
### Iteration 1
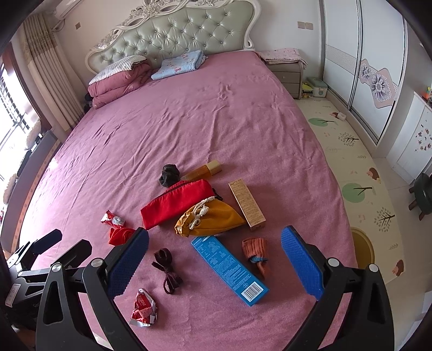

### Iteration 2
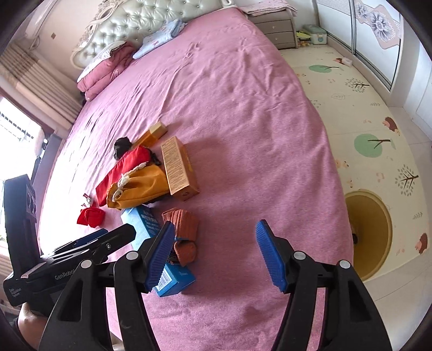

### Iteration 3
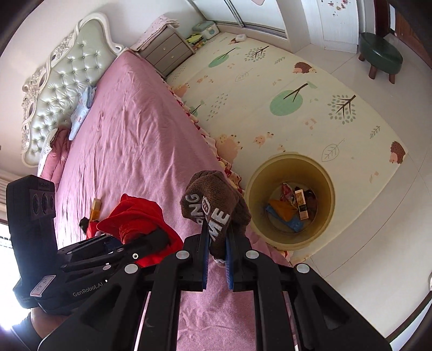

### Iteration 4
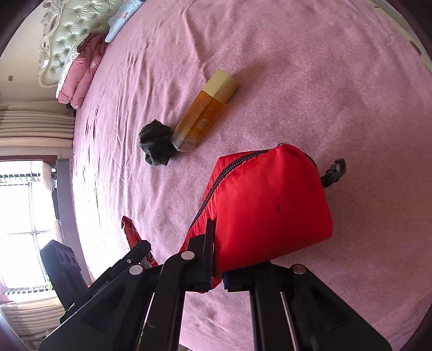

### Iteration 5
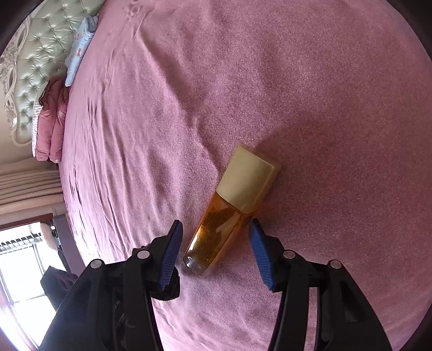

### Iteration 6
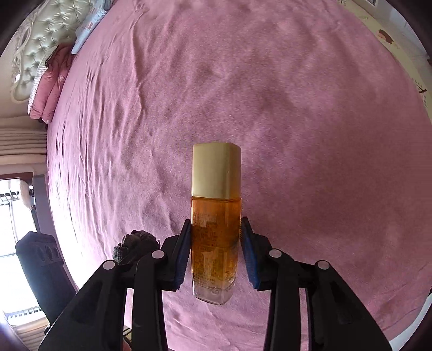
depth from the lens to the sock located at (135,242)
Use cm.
roughly 14.1 centimetres

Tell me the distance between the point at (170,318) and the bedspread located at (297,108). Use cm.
roughly 40.9 centimetres

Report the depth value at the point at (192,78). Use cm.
roughly 17.9 centimetres

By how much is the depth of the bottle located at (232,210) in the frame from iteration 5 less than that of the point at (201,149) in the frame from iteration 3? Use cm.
40.0 centimetres

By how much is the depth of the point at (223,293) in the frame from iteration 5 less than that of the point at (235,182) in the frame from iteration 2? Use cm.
10.9 centimetres

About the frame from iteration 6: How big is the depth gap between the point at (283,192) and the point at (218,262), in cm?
roughly 4.3 centimetres

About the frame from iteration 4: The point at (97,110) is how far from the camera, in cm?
roughly 59.5 centimetres

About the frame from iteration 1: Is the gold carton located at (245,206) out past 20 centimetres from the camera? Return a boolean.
true

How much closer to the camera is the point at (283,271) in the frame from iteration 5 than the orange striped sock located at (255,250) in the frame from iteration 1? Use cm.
22.4 centimetres

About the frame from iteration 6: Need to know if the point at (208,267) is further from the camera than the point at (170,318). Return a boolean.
false

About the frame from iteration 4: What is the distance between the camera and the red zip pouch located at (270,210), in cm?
roughly 7.9 centimetres

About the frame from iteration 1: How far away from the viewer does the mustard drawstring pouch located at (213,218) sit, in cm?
roughly 34.2 centimetres

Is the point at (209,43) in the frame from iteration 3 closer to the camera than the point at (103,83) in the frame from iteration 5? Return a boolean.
false

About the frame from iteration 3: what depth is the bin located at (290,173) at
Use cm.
roughly 61.0 centimetres

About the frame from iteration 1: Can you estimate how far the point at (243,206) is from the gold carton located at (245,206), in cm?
roughly 0.7 centimetres

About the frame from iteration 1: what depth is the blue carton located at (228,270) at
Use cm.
roughly 27.2 centimetres

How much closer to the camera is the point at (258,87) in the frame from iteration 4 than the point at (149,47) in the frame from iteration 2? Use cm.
81.8 centimetres

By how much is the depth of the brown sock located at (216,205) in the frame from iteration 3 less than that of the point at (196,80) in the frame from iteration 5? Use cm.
3.5 centimetres

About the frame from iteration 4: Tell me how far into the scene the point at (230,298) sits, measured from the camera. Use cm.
roughly 20.2 centimetres

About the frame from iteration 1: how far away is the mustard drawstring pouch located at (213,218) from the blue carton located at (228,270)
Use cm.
roughly 11.4 centimetres

